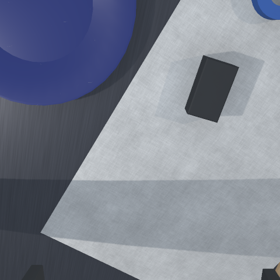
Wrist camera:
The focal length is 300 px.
The surface at column 95, row 150 has a depth from the camera of 42.8cm.
In camera coordinates, the block at column 210, row 89 has a depth of 36.1cm.
From the look of it, the surface at column 69, row 14 is 36.4cm from the camera.
The surface at column 99, row 187 has a depth from the camera of 44.8cm.
The depth at the surface at column 91, row 104 is 40.6cm.
The z-distance from the camera to the surface at column 124, row 245 is 48.4cm.
Straight-line distance, the surface at column 99, row 187 to the block at column 210, row 89: 21.6cm.
The surface at column 160, row 102 lies at roughly 40.1cm from the camera.
